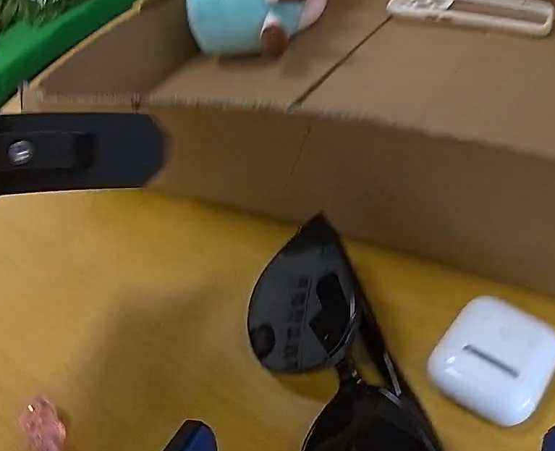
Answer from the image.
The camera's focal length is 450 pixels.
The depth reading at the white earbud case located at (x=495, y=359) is 5 inches.
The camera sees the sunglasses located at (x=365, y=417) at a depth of 5 inches.
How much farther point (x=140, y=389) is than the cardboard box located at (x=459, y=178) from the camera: 2 inches.
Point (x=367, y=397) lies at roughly 5 inches from the camera.
